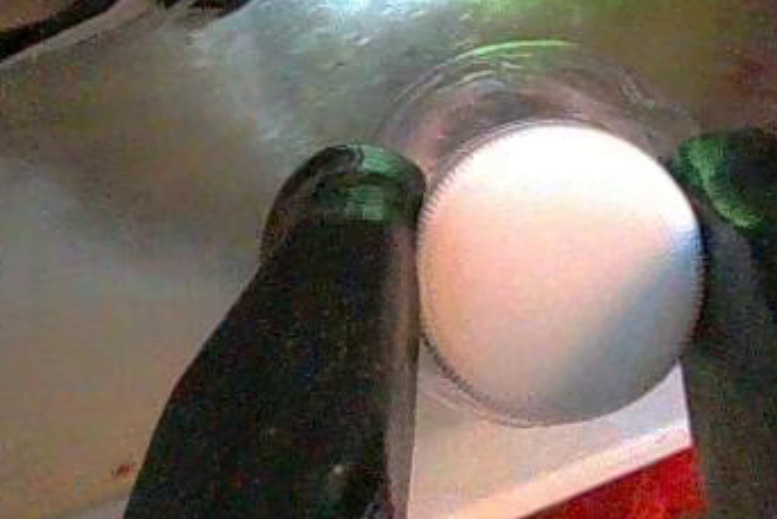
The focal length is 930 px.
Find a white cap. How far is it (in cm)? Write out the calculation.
Location: (560, 261)
Edges: (560, 123), (560, 420)
Apparent size = 420 - 123 = 297 px
Real size ~ 2.8 cm
Distance = focal length * real size / apparent size = 930 * 2.8 / 297 = 8.8 cm
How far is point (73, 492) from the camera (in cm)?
20.6
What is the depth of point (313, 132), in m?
0.308
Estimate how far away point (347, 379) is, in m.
0.064
